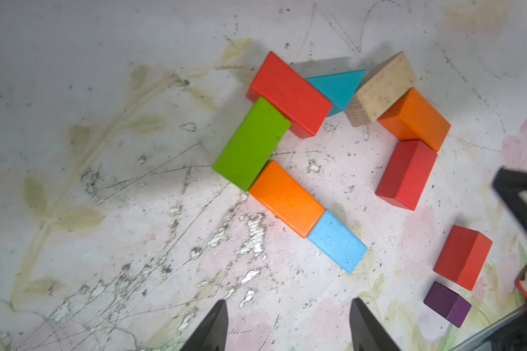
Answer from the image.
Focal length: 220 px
Calculate the distance from the spare red brick at (462,256) to the plain-wood brick at (381,88). Roughly is fine. Spell it out.
twenty centimetres
Tell me the actual length of the spare red brick at (462,256). Roughly is fine. Spell it out.
six centimetres
Work out which of the purple cube and the teal triangle is closer to the camera.
the teal triangle
Give an estimate of the distance between the top red brick at (290,94) and the teal triangle at (337,86). Roughly is fine. Spell it out.
four centimetres
